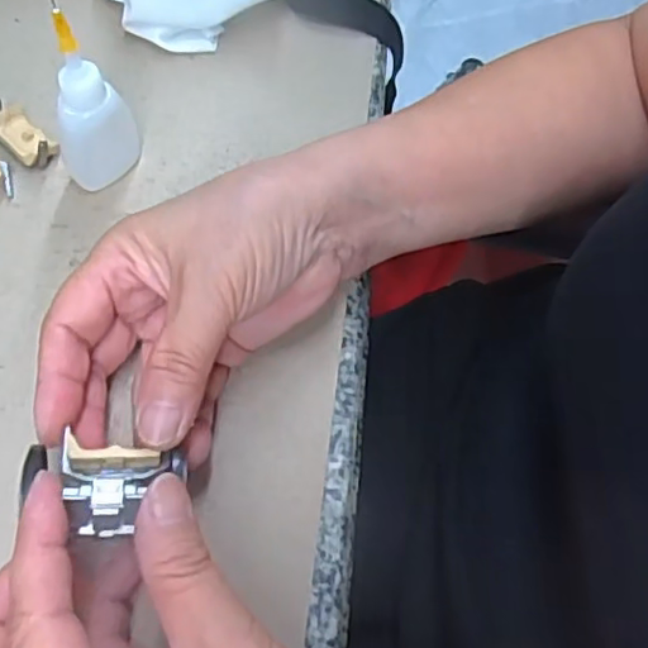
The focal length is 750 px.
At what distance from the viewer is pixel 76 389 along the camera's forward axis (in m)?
0.258

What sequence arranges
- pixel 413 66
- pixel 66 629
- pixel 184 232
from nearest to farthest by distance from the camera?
pixel 66 629
pixel 184 232
pixel 413 66

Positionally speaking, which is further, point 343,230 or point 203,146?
point 203,146

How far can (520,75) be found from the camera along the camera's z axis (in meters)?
0.325

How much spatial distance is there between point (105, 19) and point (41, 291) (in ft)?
0.516

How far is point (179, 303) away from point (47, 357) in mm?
50

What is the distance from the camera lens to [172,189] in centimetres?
33.9

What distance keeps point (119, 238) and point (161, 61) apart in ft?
0.473

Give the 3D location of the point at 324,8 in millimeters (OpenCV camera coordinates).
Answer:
(0, -171, 386)

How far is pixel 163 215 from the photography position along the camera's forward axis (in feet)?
0.879

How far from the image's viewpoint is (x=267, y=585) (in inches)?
11.13

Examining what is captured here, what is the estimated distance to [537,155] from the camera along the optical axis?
1.056 ft

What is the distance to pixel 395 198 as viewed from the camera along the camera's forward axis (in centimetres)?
29.2

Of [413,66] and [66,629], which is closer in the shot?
[66,629]

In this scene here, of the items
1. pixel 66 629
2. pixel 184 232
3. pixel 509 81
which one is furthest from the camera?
pixel 509 81

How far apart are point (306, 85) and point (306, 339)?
0.476 feet

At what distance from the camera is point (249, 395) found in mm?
304

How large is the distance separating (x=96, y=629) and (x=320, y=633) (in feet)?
0.253

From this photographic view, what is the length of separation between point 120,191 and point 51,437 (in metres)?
0.127

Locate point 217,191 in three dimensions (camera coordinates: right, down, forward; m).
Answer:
(-0.038, -0.047, 0.260)

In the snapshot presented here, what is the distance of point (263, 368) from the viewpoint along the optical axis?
0.309 m

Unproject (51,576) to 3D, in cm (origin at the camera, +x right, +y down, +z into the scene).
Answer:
(-7.1, 6.4, 20.4)

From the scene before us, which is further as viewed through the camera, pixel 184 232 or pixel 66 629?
pixel 184 232
